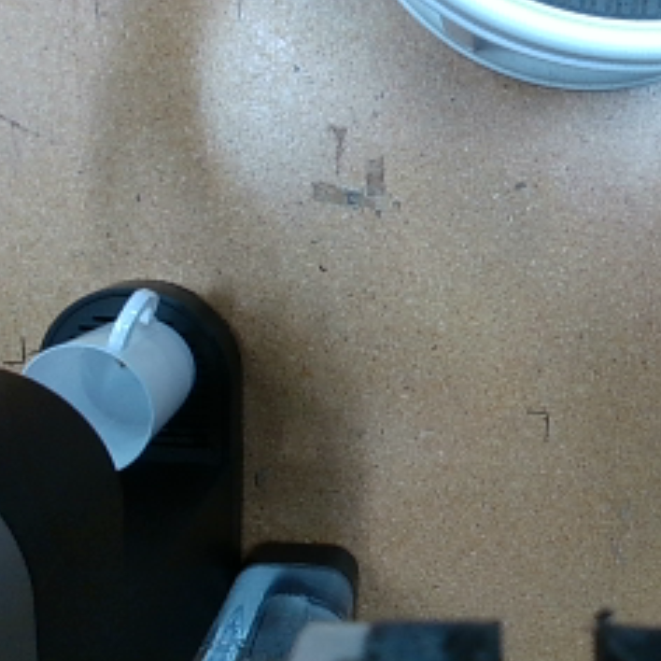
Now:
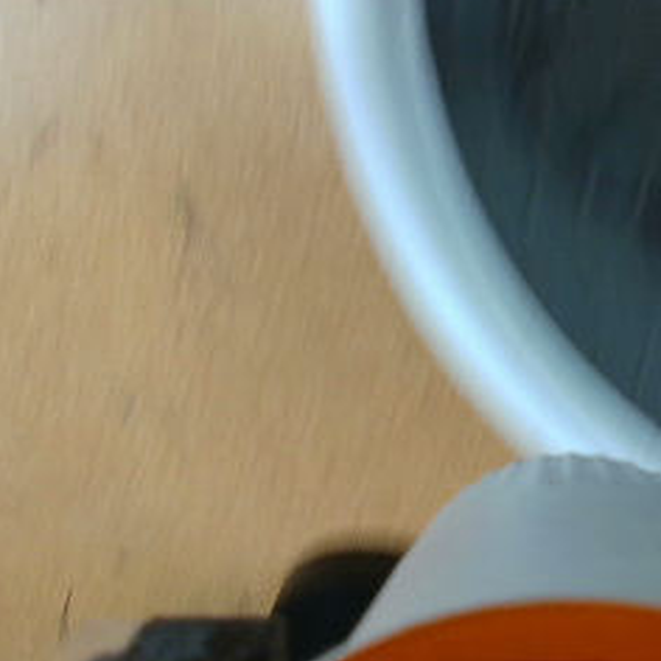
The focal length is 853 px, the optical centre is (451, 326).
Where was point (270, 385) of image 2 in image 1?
[111, 103]
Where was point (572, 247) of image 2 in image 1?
out of view
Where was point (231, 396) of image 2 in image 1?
[75, 109]
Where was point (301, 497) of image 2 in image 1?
[112, 221]
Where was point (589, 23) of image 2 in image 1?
out of view
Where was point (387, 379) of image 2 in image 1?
[209, 110]
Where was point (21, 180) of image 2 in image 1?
out of view
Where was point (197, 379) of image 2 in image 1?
[51, 89]
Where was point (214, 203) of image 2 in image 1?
out of view
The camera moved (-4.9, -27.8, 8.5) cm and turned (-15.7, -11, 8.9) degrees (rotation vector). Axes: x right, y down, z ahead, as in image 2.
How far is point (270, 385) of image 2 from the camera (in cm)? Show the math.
In image 1: (111, 103)
Lens distortion: small
With the camera's turn undone = (111, 103) rotated by (15.7, 11, -8.9) degrees = (215, -101)
Disparity in y = -101 − 385 = -486 px
Pixels from centre = -101 − 326 = -427 px
Depth = (focal length × move down − pixels from centre × move ahead) / disparity = (853 × (-27.8) − (-427) × 8.5) / (-486) = (-23713.4 − (-3629.5)) / (-486) = -20083.9 / (-486) = 41.3 cm
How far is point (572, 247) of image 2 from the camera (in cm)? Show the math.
In image 1: out of view, so can't triangulate
Estimated depth ≈ 16.6 cm
